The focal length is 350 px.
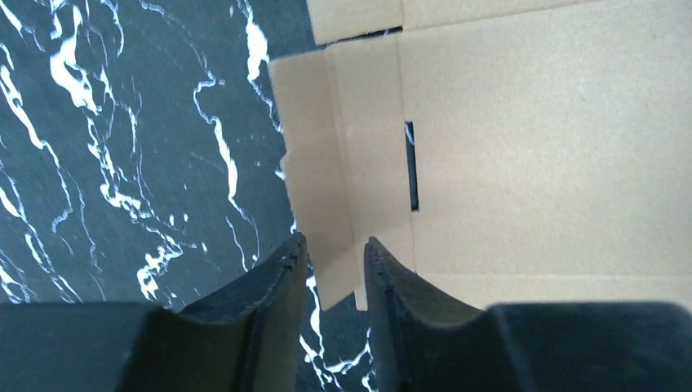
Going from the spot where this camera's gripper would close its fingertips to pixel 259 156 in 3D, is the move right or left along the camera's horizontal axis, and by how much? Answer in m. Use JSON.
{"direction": "left", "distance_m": 0.044}

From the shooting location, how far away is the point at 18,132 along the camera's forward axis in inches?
9.51

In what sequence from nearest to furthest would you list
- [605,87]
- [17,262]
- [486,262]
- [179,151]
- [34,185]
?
[605,87] < [486,262] < [179,151] < [34,185] < [17,262]

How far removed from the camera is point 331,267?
199mm

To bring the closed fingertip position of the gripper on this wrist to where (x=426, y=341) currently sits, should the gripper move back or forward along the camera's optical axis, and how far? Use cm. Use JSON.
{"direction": "back", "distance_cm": 10.2}

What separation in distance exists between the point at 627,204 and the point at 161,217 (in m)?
0.270

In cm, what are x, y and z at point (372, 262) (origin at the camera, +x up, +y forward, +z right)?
(-1.9, 10.8, 1.0)

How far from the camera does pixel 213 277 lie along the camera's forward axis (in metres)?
0.250

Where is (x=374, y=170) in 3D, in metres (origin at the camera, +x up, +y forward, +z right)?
(0.016, 0.189, 0.019)

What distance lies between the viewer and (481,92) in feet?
0.541

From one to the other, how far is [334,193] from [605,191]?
13.3 centimetres

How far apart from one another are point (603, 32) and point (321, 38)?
0.123 metres

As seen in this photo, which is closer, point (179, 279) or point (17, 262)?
point (179, 279)

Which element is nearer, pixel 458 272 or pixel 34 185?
pixel 458 272

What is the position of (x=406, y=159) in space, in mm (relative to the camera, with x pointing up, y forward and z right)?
(21, 184, 35)

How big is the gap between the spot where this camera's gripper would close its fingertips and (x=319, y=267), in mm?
49

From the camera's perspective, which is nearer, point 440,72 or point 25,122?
point 440,72

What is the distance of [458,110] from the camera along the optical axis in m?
0.170

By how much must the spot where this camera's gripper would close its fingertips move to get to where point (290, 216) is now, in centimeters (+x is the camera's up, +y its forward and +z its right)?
(0.7, 6.7, -2.8)

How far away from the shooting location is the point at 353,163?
190 mm

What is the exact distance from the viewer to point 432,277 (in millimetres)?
207

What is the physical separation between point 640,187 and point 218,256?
0.793 feet

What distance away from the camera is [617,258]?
0.178m

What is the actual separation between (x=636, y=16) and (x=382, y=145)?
117mm

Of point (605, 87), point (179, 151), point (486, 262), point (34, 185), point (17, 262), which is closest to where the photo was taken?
point (605, 87)

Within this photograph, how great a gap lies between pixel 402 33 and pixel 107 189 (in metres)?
0.217

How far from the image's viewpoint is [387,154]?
0.185m
